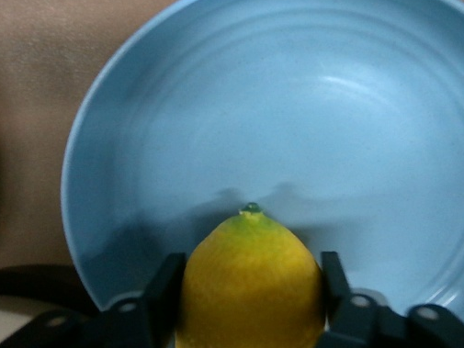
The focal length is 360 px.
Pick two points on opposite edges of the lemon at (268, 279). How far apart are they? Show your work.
Physical span: about 5.2 cm
Opposite edges: (183, 279), (322, 279)
Span in pixels = 322 - 183 = 139 px
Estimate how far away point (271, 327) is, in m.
0.12
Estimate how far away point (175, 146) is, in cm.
15.1
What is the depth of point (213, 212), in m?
0.16
